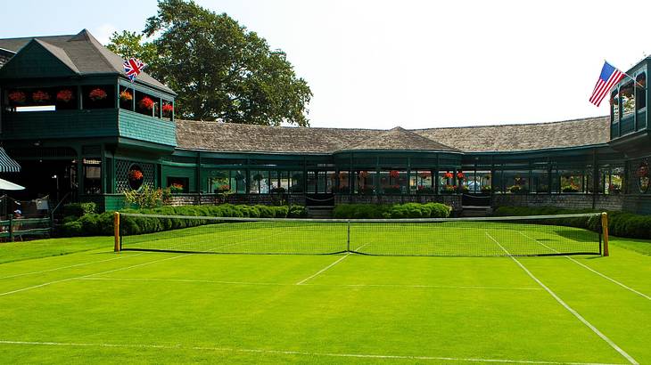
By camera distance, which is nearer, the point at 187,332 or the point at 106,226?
the point at 187,332

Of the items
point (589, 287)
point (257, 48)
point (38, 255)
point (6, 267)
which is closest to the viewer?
point (589, 287)

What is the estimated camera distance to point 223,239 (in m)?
26.8

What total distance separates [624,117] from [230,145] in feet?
78.2

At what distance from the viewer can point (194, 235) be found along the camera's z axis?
2862cm

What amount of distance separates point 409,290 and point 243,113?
169 ft

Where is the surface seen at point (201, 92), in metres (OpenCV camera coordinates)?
(-11.83, -8.67, 61.00)

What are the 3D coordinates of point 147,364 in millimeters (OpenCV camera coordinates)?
(-2122, 2175, 7598)

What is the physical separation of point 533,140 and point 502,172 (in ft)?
10.1

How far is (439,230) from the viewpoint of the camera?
1250 inches

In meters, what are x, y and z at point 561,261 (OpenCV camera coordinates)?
(6.68, 2.24, 18.05)

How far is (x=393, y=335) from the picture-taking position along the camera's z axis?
912cm

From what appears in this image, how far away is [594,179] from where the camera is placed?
3772 cm

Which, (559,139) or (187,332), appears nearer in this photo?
(187,332)

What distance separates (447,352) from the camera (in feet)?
26.7

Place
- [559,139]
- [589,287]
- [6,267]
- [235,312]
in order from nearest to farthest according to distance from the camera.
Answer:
[235,312], [589,287], [6,267], [559,139]

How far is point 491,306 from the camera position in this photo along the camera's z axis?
1125 centimetres

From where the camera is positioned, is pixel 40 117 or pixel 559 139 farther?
pixel 559 139

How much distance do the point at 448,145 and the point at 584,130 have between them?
995 cm

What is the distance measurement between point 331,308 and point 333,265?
6095 mm

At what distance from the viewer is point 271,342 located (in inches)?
343

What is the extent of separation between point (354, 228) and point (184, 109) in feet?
107

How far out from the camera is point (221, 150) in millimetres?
41062
